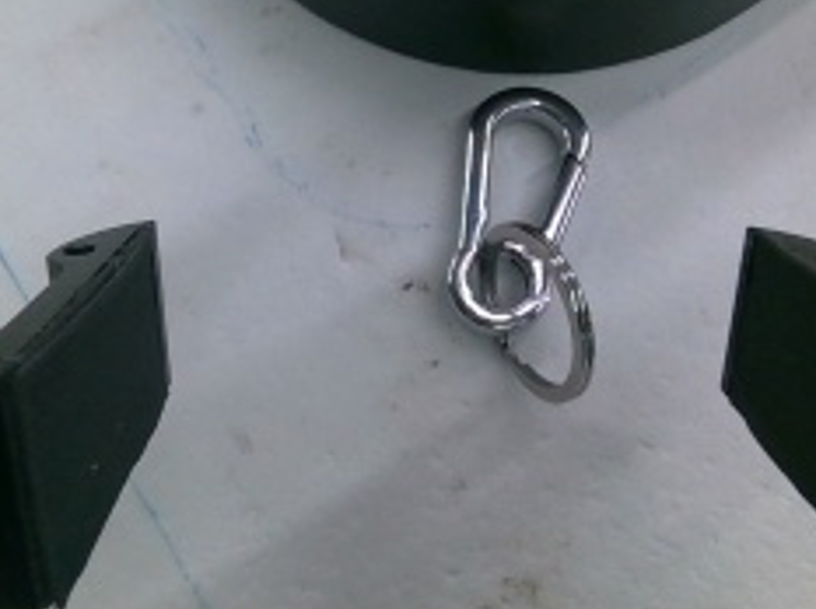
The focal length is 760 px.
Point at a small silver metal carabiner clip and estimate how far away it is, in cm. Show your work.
Location: (516, 239)
Edge pixels: (517, 89), (523, 383)
Apparent span = √((523 - 517)² + (383 - 89)²) = 294 px
Actual span ≈ 5.6 cm
Distance from the camera = focal length × actual span / apparent span = 760 × 5.6 / 294 = 14.5 cm
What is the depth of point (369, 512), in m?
0.130
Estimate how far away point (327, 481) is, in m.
0.131
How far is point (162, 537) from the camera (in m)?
0.129
